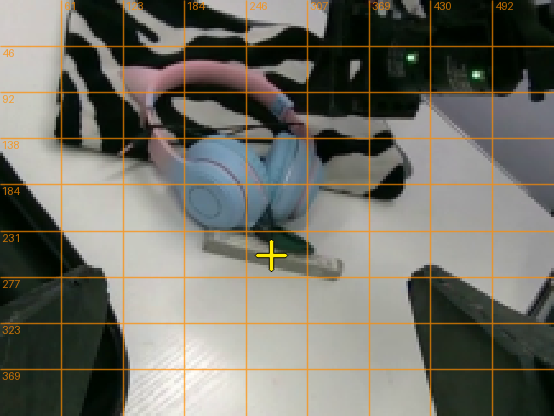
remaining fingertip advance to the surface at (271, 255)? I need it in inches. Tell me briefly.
8.4 inches from the fingertips.
